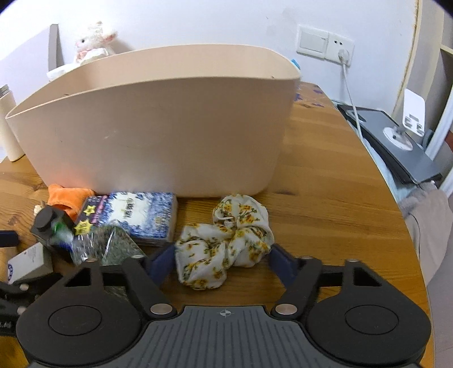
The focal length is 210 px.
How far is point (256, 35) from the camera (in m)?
0.45
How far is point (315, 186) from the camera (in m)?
0.22
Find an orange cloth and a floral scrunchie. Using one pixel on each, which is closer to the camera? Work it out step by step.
Orange cloth: at (70, 199), depth ≈ 16.4 cm
Floral scrunchie: at (239, 237), depth ≈ 13.0 cm
Compare the depths: 13.0 < 16.4
Answer: floral scrunchie
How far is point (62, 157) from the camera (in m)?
0.15
